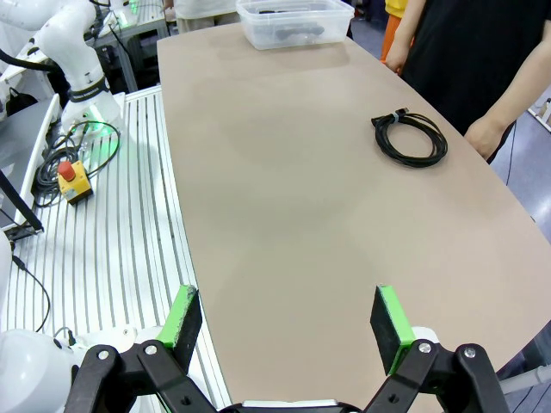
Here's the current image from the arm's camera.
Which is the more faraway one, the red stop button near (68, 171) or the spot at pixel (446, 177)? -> The red stop button near (68, 171)
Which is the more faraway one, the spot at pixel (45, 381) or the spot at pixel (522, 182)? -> The spot at pixel (522, 182)
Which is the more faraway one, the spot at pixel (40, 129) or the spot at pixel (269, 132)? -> The spot at pixel (40, 129)
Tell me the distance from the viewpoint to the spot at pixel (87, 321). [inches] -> 19.6 inches
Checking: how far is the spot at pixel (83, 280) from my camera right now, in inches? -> 21.6 inches
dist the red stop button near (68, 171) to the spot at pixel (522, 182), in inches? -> 99.9 inches
